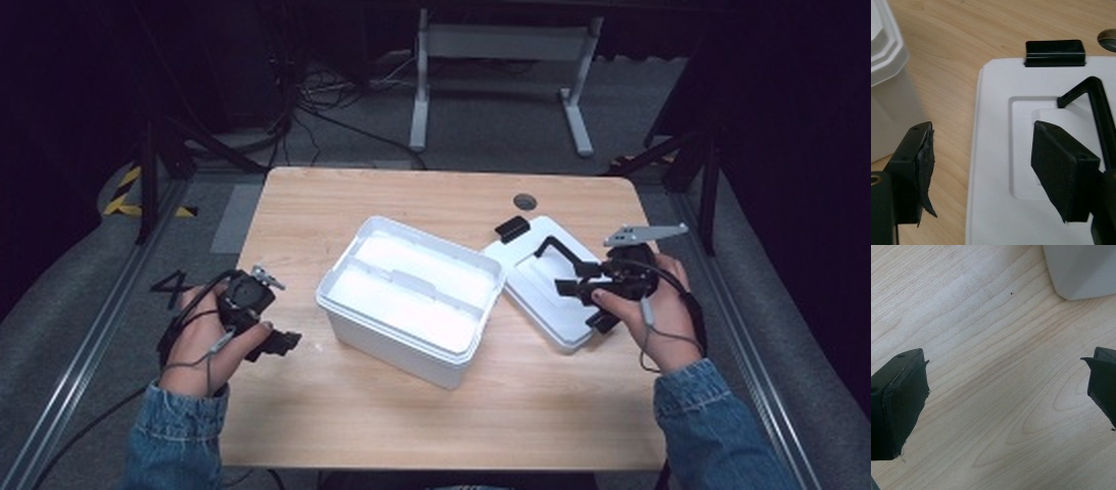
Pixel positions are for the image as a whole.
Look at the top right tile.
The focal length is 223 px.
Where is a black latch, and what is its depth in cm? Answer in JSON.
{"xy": [1055, 52], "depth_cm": 26.0}
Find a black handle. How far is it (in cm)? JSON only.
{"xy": [1101, 115], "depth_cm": 16.0}
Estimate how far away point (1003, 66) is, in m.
0.271
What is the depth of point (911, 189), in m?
0.071
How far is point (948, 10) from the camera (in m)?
0.387
